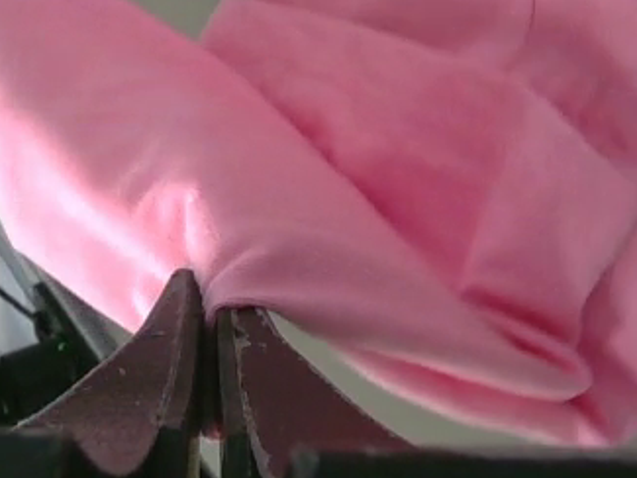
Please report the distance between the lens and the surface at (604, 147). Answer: 19.2 centimeters.
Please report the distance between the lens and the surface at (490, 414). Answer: 17.6 centimeters.
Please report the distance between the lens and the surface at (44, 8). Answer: 20.7 centimeters.
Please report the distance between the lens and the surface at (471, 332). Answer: 15.6 centimeters.
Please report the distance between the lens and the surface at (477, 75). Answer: 21.5 centimeters.
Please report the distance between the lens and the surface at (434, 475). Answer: 3.5 centimeters.
